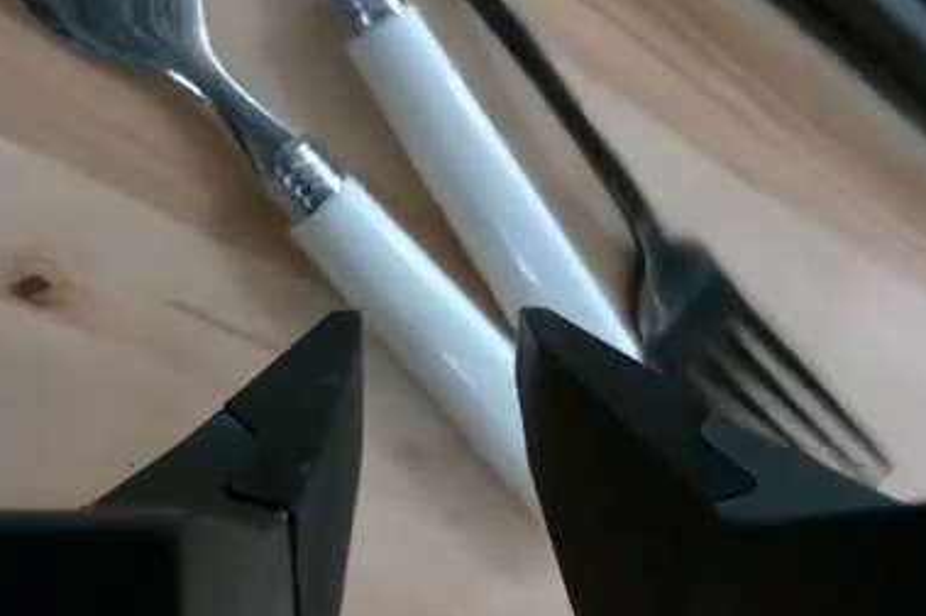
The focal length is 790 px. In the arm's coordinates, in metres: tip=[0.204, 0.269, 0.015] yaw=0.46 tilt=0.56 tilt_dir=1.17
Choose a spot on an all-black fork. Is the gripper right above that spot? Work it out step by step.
All-black fork: pixel (695, 301)
Spot straight below the gripper: (383, 328)
Gap right in the image ≈ 0.071 m
Gap up in the image ≈ 0.001 m
Image right, in the arm's axes = (cos(yaw), sin(yaw)) = (cos(0.46), sin(0.46)) = (0.896, 0.444)
Image up, in the arm's axes = (-sin(yaw), cos(yaw)) = (-0.444, 0.896)
Move = gap right · image right + gap up · image up = 0.071 · (0.896, 0.444) + 0.001 · (-0.444, 0.896) = (0.063, 0.032) m
Target = tip + move = (0.204, 0.269) + (0.063, 0.032) = (0.267, 0.301) m
Length of the move = √(0.063² + 0.032²) = 0.071 m
Lined up (within 0.02 m)? 0.071 ≥ 0.02, so no
